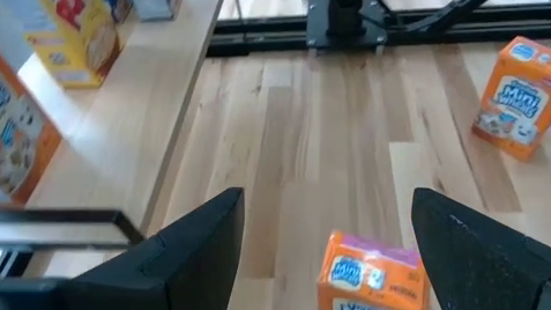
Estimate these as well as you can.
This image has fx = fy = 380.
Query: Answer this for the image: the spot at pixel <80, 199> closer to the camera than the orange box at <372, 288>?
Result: no
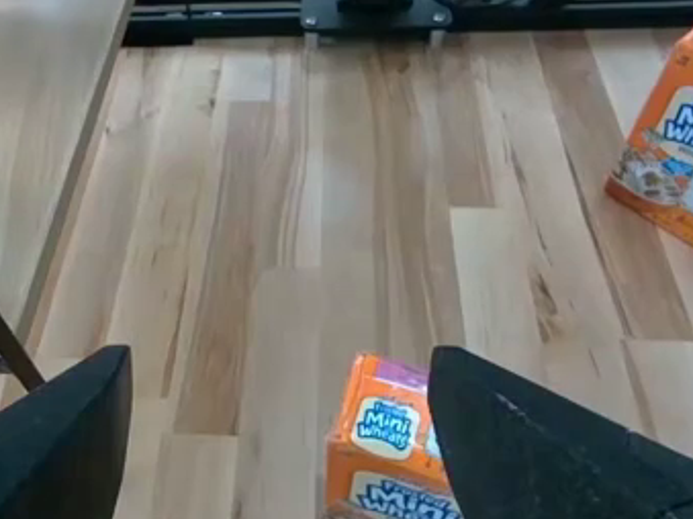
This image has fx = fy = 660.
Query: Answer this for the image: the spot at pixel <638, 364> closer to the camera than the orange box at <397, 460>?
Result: no
